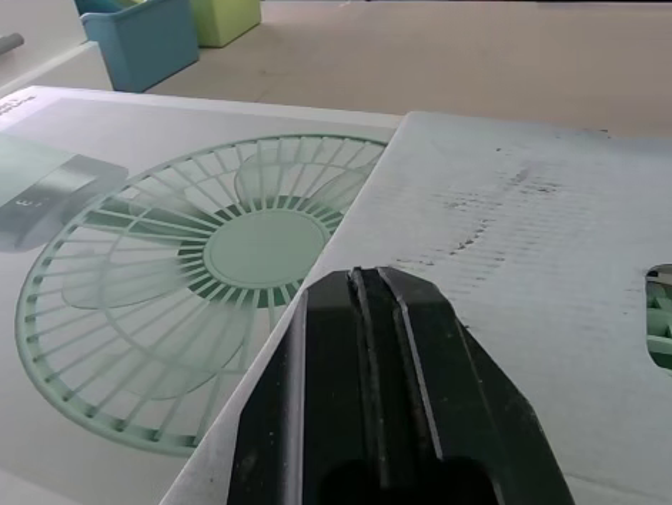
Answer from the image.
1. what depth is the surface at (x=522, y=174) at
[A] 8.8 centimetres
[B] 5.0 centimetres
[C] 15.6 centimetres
C
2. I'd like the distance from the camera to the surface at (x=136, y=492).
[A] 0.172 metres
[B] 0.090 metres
B
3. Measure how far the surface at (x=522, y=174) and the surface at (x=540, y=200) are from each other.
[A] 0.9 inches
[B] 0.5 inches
B
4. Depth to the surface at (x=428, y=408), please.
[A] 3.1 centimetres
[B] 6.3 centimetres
B
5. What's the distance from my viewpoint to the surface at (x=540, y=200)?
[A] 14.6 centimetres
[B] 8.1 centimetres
A
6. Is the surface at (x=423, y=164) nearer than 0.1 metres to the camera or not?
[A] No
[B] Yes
A
